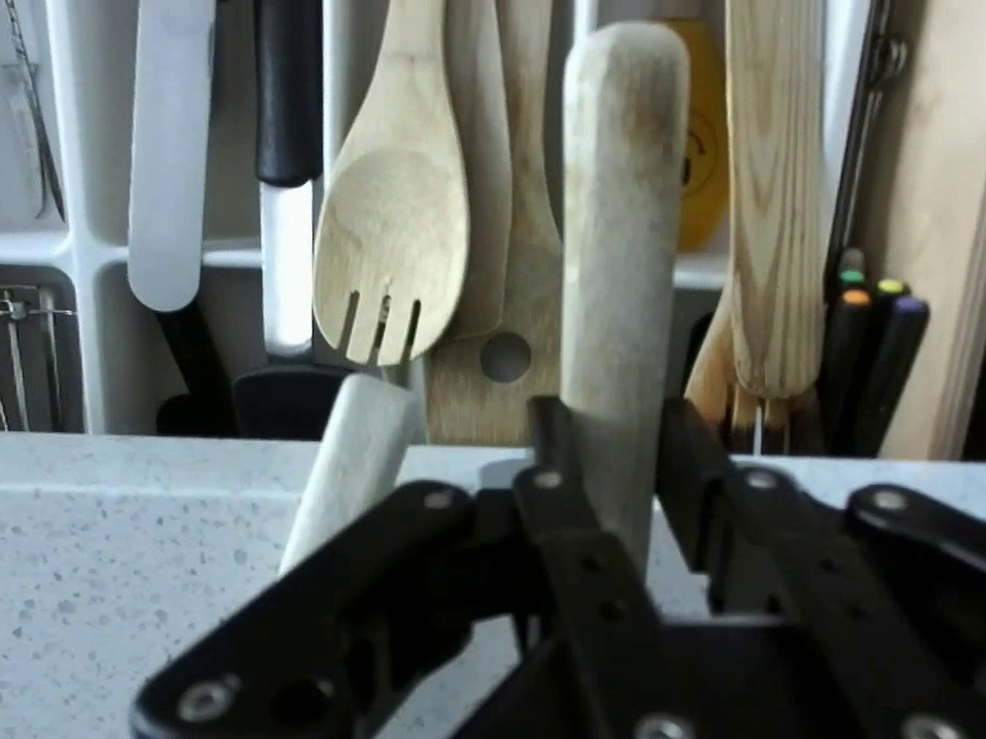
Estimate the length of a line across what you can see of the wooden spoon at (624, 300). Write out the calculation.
Real span ~ 2.3 cm
Edge pixels: (561, 296), (672, 303)
Apparent span = sqrt((672 - 561)**2 + (303 - 296)**2) = 111 px
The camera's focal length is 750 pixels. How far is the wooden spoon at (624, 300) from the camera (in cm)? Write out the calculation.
Depth = focal length * real span / apparent span = 750 * 2.3 / 111 = 15.5 cm
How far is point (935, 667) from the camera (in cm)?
7.7
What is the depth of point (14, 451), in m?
0.21
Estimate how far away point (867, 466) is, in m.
0.22
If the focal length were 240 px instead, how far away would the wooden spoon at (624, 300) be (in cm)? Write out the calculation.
Depth = focal length * real span / apparent span = 240 * 2.3 / 111 = 5.0 cm
